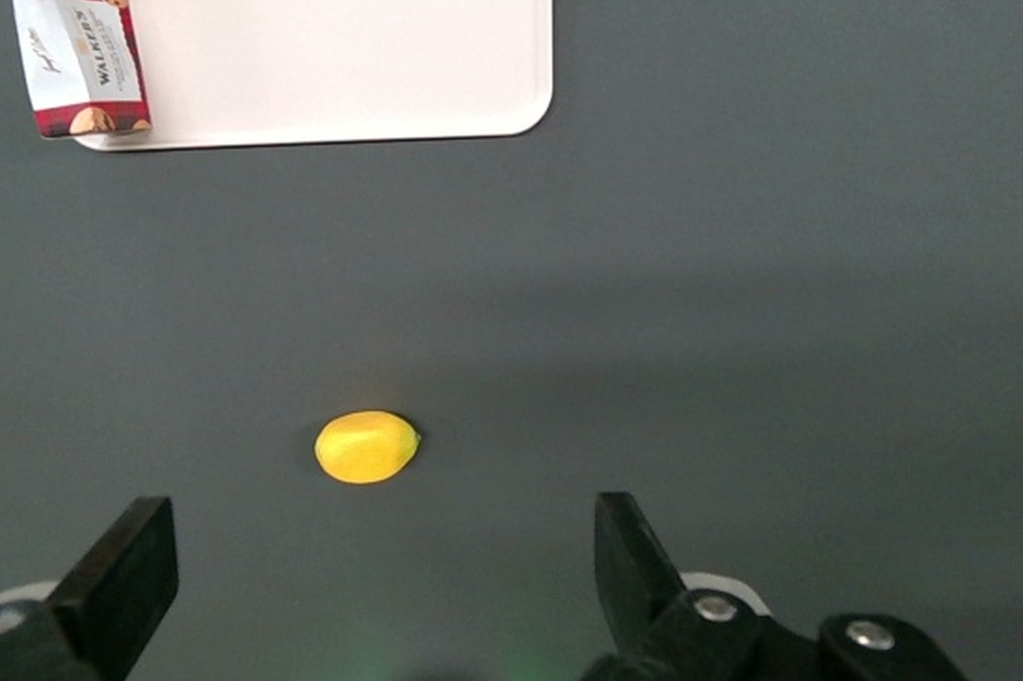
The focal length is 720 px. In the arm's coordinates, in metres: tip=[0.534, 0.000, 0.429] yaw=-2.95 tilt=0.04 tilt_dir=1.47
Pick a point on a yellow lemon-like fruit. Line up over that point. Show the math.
Yellow lemon-like fruit: pixel (363, 447)
Spot straight below the gripper: (421, 222)
Gap right in the image ~ -0.049 m
Gap up in the image ~ -0.178 m
Image right, in the arm's axes = (cos(yaw), sin(yaw)) = (cos(-2.95), sin(-2.95)) = (-0.982, -0.190)
Image up, in the arm's axes = (-sin(yaw), cos(yaw)) = (0.190, -0.982)
Move = gap right * image right + gap up * image up = -0.049 * (-0.982, -0.190) + (-0.178) * (0.190, -0.982) = (0.014, 0.184) m
Goal = tip + move = (0.534, 0.000) + (0.014, 0.184) = (0.548, 0.184) m
Distance to move = sqrt(0.014**2 + 0.184**2) = 0.185 m
Lined up to begin with (within 0.02 m)? 0.185 >= 0.02, so no
